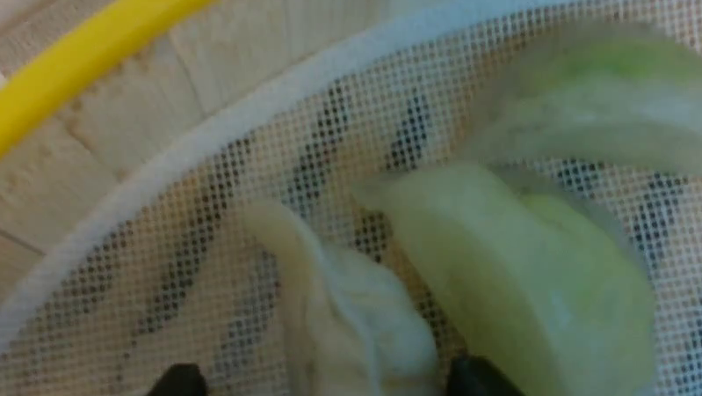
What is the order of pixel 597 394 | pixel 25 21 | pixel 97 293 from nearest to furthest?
pixel 597 394, pixel 97 293, pixel 25 21

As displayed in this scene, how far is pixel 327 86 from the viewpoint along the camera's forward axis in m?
0.140

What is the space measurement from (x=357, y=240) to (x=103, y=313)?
0.145ft

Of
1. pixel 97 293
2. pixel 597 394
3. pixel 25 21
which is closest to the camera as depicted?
pixel 597 394

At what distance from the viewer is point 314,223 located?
13.4 centimetres

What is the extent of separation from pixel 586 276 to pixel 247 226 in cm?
5.4

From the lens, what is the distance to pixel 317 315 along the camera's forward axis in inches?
4.46

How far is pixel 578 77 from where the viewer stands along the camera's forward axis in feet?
0.408

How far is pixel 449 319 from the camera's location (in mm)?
123

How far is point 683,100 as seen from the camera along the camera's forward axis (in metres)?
0.122

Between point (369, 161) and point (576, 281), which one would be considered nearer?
point (576, 281)

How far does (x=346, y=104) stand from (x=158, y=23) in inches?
1.87

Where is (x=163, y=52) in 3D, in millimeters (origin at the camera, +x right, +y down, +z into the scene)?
(-26, -20, 108)

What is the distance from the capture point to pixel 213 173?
137mm

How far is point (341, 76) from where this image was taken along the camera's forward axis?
0.458 ft

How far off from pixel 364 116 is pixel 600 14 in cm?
4.3

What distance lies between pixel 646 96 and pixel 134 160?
0.081m

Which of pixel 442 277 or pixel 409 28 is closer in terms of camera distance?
pixel 442 277

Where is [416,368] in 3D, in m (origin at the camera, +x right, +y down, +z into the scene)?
(0.010, 0.025, 0.115)

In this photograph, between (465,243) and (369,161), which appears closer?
(465,243)

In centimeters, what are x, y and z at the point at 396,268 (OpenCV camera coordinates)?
(0.8, 1.2, 13.1)

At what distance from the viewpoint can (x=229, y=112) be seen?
0.138 m
